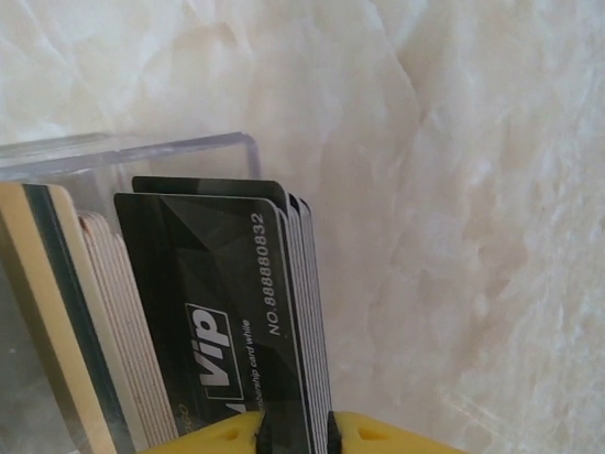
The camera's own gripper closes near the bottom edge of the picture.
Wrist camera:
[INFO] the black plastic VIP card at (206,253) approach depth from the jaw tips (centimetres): 2.1
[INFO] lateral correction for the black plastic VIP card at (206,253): left
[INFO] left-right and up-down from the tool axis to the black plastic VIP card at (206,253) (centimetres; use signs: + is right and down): -2.1, -3.3
